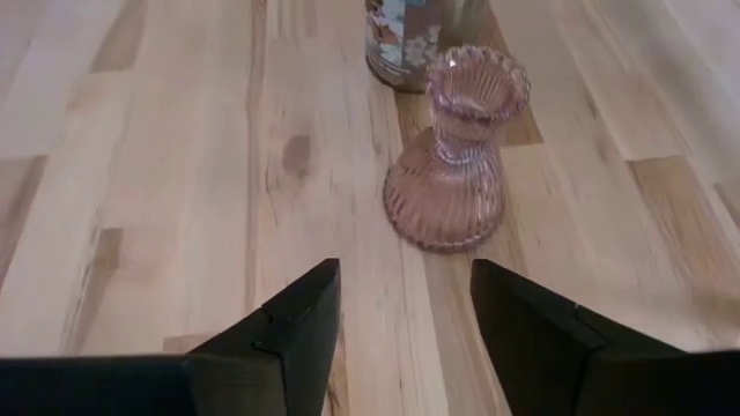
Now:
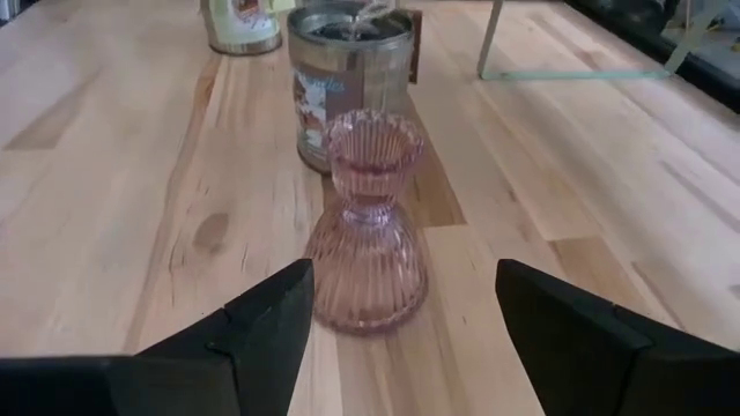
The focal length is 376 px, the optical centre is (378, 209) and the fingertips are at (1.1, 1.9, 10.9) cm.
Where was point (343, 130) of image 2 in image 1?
[444, 69]
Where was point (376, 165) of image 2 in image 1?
[477, 112]
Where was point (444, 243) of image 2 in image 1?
[519, 163]
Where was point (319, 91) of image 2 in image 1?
[398, 5]
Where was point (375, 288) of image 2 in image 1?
[457, 214]
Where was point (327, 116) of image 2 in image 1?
[405, 32]
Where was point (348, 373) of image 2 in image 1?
[435, 287]
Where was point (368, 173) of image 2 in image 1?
[469, 120]
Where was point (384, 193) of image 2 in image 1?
[480, 138]
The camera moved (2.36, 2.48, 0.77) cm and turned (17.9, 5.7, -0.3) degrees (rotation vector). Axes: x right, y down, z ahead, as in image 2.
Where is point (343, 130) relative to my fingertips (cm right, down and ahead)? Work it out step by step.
Match in image 1: (444, 69)
Lens distortion: small
Corrected for the turn = (444, 69) rotated by (-17.9, -5.7, 0.3) degrees = (403, 194)
Parallax in y = 194 − 130 = 64 px
Pixels from centre = 194 − 209 = -15 px
Depth = (focal length × move down − pixels from centre × move ahead) / parallax = (376 × 2.48 − (-15) × 0.77) / 64 = (932.48 − (-11.55)) / 64 = 944.03 / 64 = 14.8 cm
Right of the camera = (x − centre x) × depth / focal length = (343 − 378) × 14.8 / 376 = -1.4 cm
Down from the camera = (y − centre y) × depth / focal length = (130 − 209) × 14.8 / 376 = -3.1 cm
From the fingertips = (right, down, depth) − fingertips = (-1.4, -3.1, 14.8) − (1.1, 1.9, 10.9) = (-2.5, -5.0, 3.9) cm
Between the fingers? no
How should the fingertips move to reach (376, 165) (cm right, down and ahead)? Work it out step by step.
Match in image 1: (477, 112)
Lens distortion: small
Corrected for the turn = (477, 112) rotated by (-17.9, -5.7, 0.3) degrees = (436, 233)
Parallax in y = 233 − 165 = 68 px
Pixels from centre = 233 − 209 = 24 px
Depth = (focal length × move down − pixels from centre × move ahead) / parallax = (376 × 2.48 − 24 × 0.77) / 68 = (932.48 − 18.48) / 68 = 914 / 68 = 13.4 cm
Right of the camera = (x − centre x) × depth / focal length = (376 − 378) × 13.4 / 376 = -0.1 cm
Down from the camera = (y − centre y) × depth / focal length = (165 − 209) × 13.4 / 376 = -1.6 cm
From the fingertips = (right, down, depth) − fingertips = (-0.1, -1.6, 13.4) − (1.1, 1.9, 10.9) = (-1.2, -3.5, 2.5) cm
Between the fingers? no
